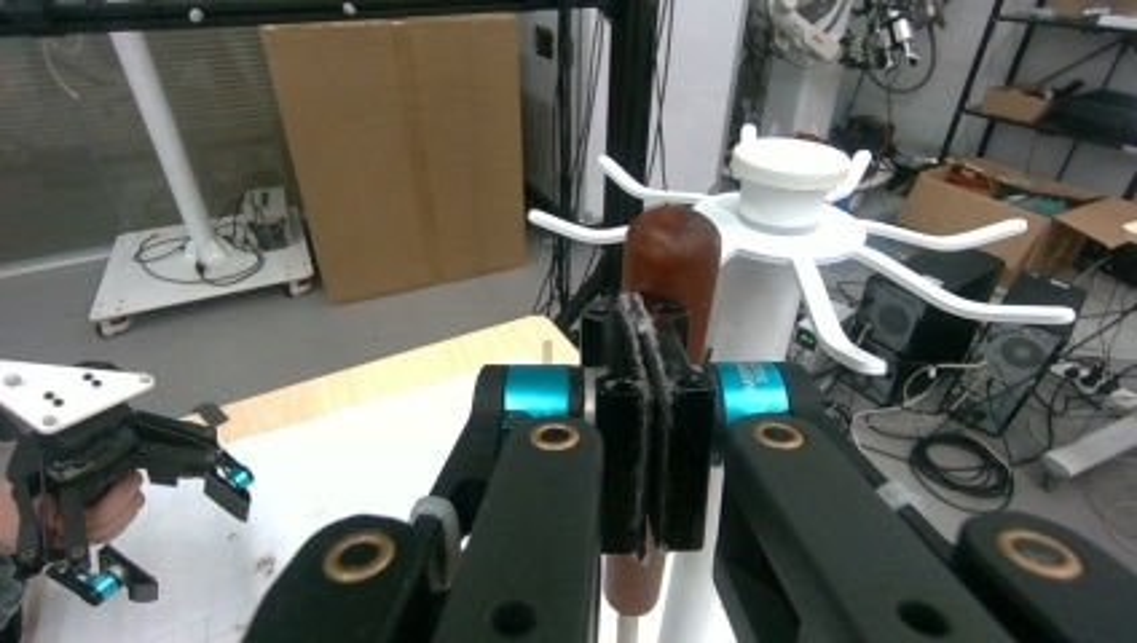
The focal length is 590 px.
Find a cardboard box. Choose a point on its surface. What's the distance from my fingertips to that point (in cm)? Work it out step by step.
Where the fingertips would meet: at (615, 354), depth ≈ 11.2 cm
Cardboard box: at (395, 87), depth ≈ 174.0 cm
Ahead = object depth - fingertip depth = 174.0 - 11.2 = 162.8 cm
Right of the fingertips ≈ -52.9 cm
Down from the fingertips ≈ -70.5 cm
Straight-line distance = sqrt(ahead^2 + right^2 + down^2) = sqrt(162.8^2 + (-52.9)^2 + (-70.5)^2) = 185.1 cm
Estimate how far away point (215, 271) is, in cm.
201.4
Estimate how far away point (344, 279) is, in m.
1.988
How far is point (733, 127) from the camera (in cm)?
284.2
